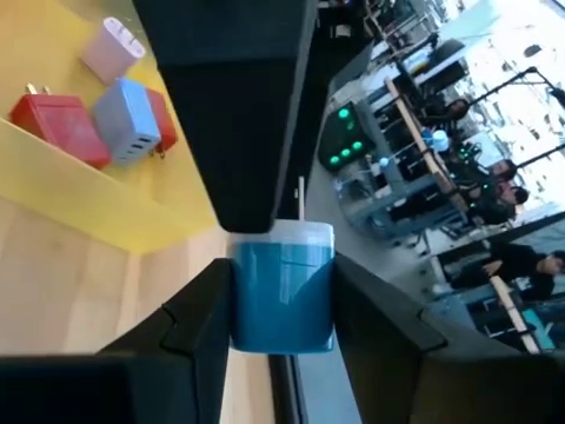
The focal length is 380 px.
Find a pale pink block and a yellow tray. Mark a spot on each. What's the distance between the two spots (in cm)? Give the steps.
Pale pink block: at (113, 51), depth ≈ 34.6 cm
Yellow tray: at (11, 42), depth ≈ 30.5 cm
Difference in the image plane ≈ 6.9 cm
Depth difference = 34.6 − 30.5 = 4.1 cm
Straight-line distance = √(difference in the image plane² + depth difference²) = √(6.9² + 4.1²) = 8.0 cm
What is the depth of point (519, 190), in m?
3.453
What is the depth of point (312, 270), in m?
0.099
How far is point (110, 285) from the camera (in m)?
0.269
